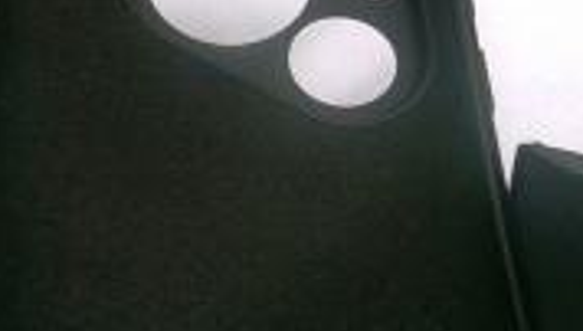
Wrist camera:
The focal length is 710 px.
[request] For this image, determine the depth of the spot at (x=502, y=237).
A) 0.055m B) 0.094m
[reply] B
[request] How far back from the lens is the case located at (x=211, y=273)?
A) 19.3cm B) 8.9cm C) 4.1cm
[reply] B
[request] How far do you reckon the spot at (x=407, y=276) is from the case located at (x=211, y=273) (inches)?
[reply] 0.9in
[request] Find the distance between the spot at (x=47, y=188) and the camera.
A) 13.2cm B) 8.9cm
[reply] B
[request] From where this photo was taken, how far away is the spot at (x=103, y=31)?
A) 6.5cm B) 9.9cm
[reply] B
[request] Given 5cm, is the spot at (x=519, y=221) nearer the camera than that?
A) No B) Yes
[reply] A
